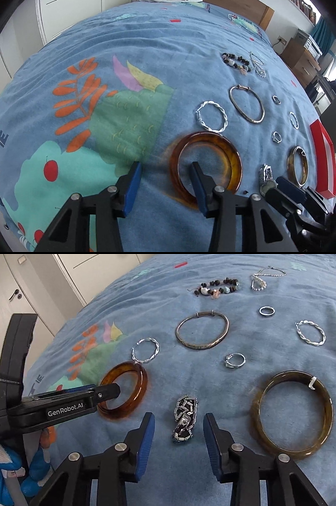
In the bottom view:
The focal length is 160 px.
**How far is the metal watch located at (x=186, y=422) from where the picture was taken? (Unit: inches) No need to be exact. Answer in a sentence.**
Its depth is about 5in.

